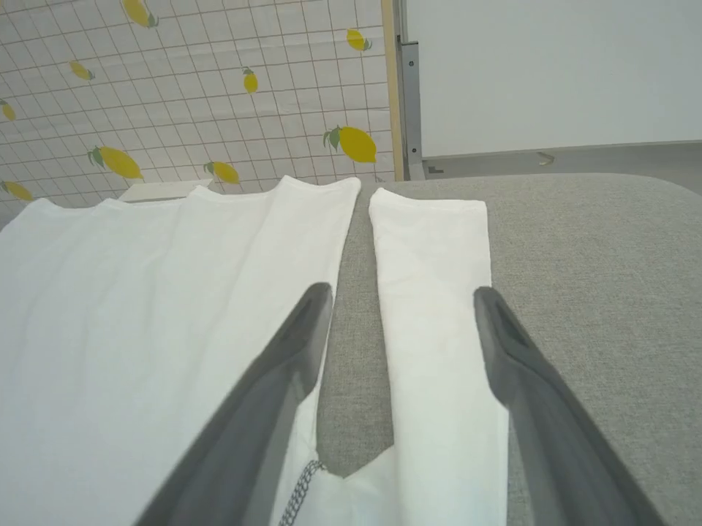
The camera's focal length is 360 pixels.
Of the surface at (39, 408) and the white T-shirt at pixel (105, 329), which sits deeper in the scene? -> The white T-shirt at pixel (105, 329).
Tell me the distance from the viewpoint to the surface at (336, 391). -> 18.9 cm.
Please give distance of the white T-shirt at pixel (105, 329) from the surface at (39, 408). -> 5.5 cm.
